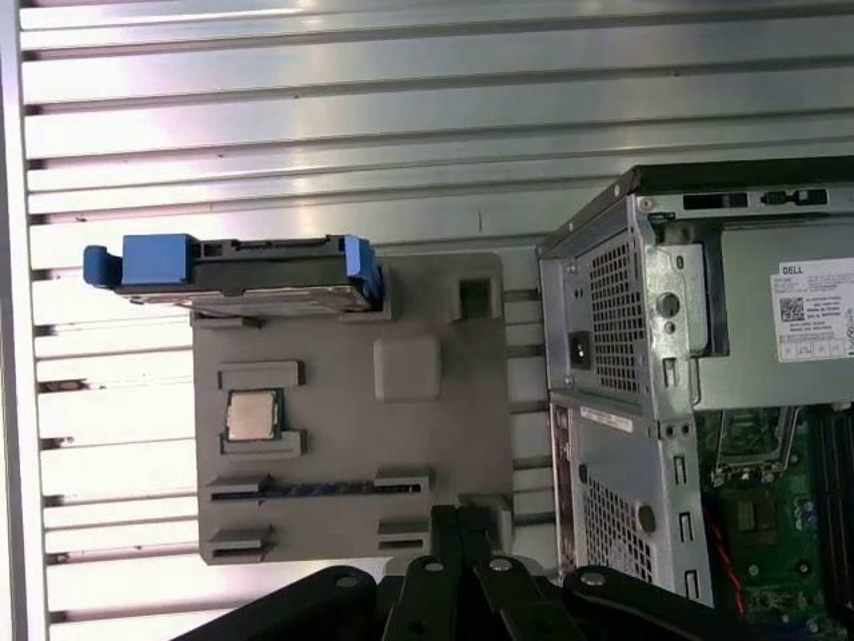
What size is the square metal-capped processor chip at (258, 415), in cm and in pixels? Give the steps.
Physical size ≈ 3.4 cm
Edge pixels: (227, 415), (278, 415)
Size in the image = 278 − 227 = 51 px
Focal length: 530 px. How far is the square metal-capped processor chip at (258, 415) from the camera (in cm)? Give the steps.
Depth = focal length × physical size ÷ size in the image = 530 × 3.4 ÷ 51 = 35.3 cm
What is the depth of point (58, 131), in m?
0.378
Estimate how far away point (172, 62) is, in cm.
38.1
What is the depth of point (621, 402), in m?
0.263
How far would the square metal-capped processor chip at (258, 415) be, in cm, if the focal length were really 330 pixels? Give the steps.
Depth = focal length × physical size ÷ size in the image = 330 × 3.4 ÷ 51 = 22.0 cm
